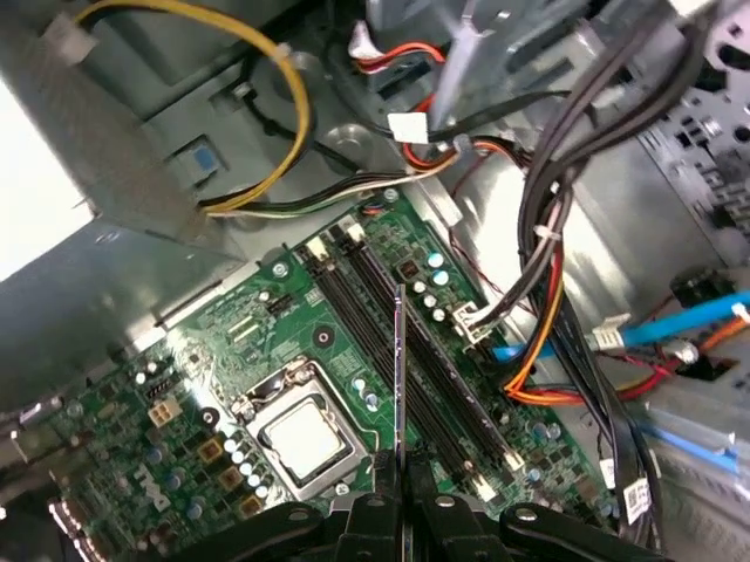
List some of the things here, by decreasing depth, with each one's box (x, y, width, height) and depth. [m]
1. black cable bundle: [240, 172, 167, 41], 0.249 m
2. green motherboard: [34, 197, 579, 364], 0.247 m
3. yellow cable: [505, 279, 59, 117], 0.223 m
4. red cable: [504, 242, 60, 163], 0.222 m
5. blue cable: [493, 292, 257, 70], 0.206 m
6. red cable: [402, 95, 53, 75], 0.204 m
7. red cable: [520, 355, 160, 50], 0.198 m
8. orange cable: [700, 318, 48, 34], 0.197 m
9. black cable bundle: [483, 2, 233, 548], 0.197 m
10. red cable: [356, 42, 89, 28], 0.185 m
11. blue cable: [639, 424, 100, 51], 0.158 m

